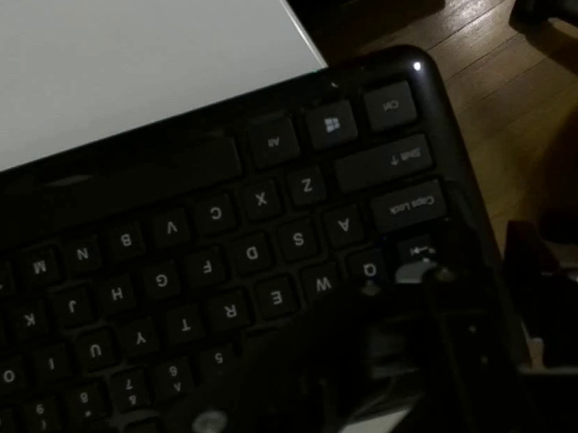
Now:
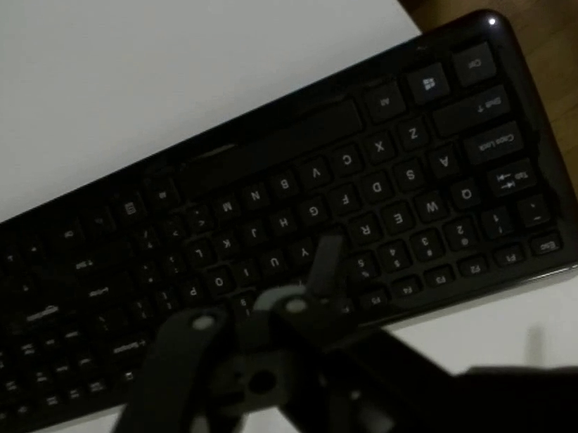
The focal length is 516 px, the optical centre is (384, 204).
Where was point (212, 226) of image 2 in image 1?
[12, 293]
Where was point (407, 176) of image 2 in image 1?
[294, 241]
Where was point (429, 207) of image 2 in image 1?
[320, 284]
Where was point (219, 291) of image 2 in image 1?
[7, 390]
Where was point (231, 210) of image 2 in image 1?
[45, 272]
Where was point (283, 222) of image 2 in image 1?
[117, 293]
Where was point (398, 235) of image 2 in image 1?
[274, 320]
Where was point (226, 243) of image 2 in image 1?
[28, 319]
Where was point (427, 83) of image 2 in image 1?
[329, 123]
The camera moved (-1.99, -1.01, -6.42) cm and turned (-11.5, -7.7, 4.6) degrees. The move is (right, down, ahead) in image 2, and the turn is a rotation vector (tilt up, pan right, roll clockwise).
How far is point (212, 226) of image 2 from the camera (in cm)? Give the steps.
Match in image 1: (12, 293)
Lens distortion: small
Corrected for the turn = (12, 293) rotated by (11.5, 7.7, -4.6) degrees = (117, 210)
Shift in x = 117 - 212 = -95 px
Pixels from centre = 117 - 384 = -267 px
Depth = (focal length * move right - pixels from centre * move ahead) / shift = (516 * (-1.99) - (-267) * (-6.42)) / (-95) = (-1026.84 - 1714.14) / (-95) = -2740.98 / (-95) = 28.9 cm
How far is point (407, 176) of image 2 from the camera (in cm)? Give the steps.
Match in image 1: (294, 241)
Lens distortion: small
Corrected for the turn = (294, 241) rotated by (11.5, 7.7, -4.6) degrees = (363, 141)
Shift in x = 363 - 407 = -44 px
Pixels from centre = 363 - 384 = -21 px
Depth = (focal length * move right - pixels from centre * move ahead) / shift = (516 * (-1.99) - (-21) * (-6.42)) / (-44) = (-1026.84 - 134.82) / (-44) = -1161.66 / (-44) = 26.4 cm
